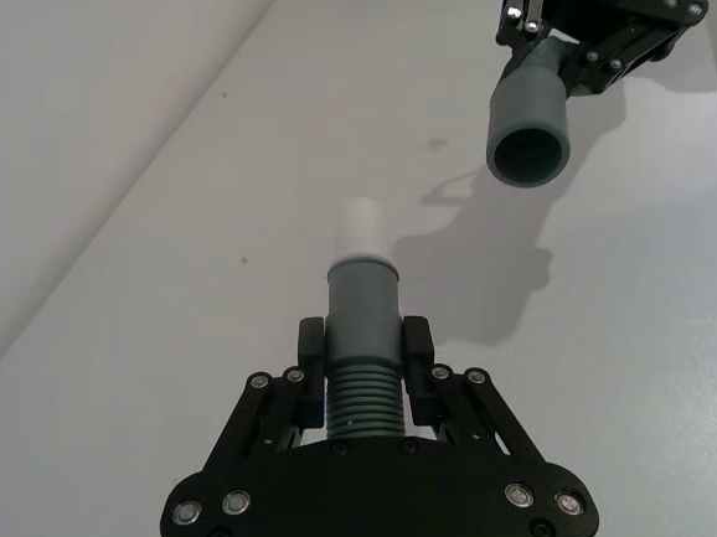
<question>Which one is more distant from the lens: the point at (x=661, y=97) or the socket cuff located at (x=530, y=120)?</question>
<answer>I think the point at (x=661, y=97).</answer>
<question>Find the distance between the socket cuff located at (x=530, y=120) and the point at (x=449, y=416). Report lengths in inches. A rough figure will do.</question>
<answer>Roughly 4 in in a straight line.</answer>
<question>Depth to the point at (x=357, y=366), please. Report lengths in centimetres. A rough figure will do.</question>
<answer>15 cm.</answer>
